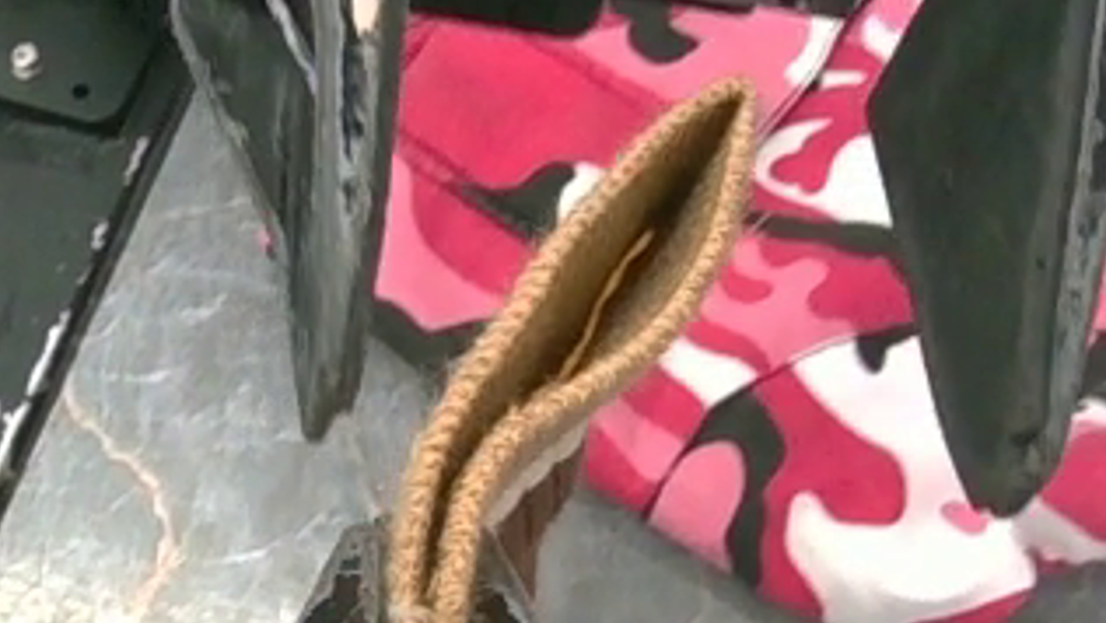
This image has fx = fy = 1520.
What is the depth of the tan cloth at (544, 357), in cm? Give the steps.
Real span ≈ 1.2 cm
Endpoints: (490, 323), (611, 399)
Span in the image = sqrt((611 - 490)^2 + (399 - 323)^2) = 143 px
Distance = focal length * real span / span in the image = 1520 * 1.2 / 143 = 12.8 cm
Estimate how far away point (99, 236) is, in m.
0.486
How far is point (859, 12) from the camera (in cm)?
50.3
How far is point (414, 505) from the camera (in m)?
0.120
